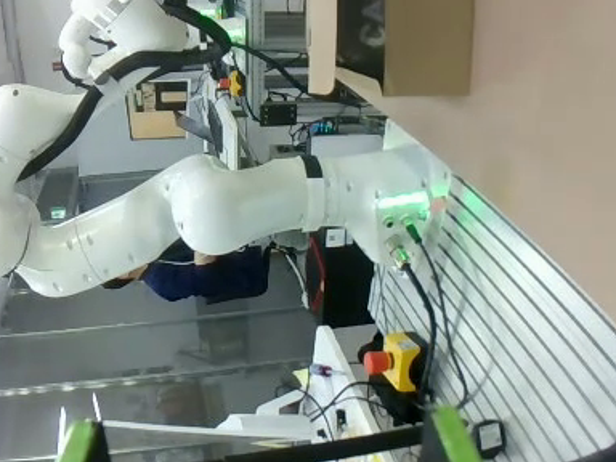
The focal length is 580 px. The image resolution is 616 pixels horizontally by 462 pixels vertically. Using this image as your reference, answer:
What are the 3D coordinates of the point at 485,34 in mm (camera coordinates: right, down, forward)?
(156, -170, 466)

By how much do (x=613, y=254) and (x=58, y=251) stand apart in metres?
0.686

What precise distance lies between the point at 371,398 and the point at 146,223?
0.491 metres

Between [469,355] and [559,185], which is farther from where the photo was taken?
[469,355]

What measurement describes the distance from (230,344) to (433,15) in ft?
12.313

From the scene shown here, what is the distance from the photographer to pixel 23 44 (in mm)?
4564

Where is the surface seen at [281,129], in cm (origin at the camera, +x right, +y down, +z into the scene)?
(-11.6, -47.0, 263.1)

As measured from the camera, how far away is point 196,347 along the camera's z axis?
3.949 m

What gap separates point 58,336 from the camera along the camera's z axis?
377.1 cm

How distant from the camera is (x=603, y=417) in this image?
0.527 m

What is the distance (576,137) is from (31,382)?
3.803 meters

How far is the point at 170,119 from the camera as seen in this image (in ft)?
10.994

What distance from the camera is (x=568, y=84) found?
0.375 meters

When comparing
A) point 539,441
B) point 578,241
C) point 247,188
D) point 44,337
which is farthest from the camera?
point 44,337

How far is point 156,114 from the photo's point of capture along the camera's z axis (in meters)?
3.270

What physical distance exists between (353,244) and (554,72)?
1.976 metres

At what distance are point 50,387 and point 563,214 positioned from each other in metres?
3.683

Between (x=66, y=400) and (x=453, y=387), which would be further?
(x=66, y=400)

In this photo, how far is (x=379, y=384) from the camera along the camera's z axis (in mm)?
959

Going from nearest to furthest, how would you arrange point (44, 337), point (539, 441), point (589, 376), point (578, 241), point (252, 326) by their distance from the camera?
1. point (578, 241)
2. point (589, 376)
3. point (539, 441)
4. point (44, 337)
5. point (252, 326)

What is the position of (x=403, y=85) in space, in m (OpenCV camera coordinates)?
(0.088, -0.131, 0.507)

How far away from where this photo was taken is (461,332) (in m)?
0.821

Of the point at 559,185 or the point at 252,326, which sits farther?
the point at 252,326
